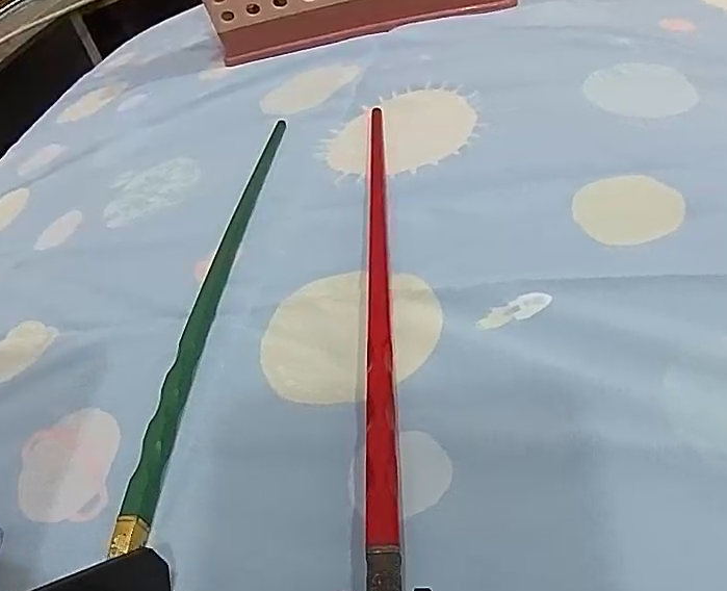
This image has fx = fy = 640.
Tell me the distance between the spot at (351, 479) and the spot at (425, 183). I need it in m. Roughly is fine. ~0.12 metres
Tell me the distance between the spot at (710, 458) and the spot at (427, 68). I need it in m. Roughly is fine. ~0.23 metres
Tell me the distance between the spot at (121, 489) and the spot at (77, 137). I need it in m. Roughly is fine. ~0.32 metres
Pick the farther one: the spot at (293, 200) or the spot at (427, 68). the spot at (427, 68)
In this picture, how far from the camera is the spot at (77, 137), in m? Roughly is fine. ~0.40 metres
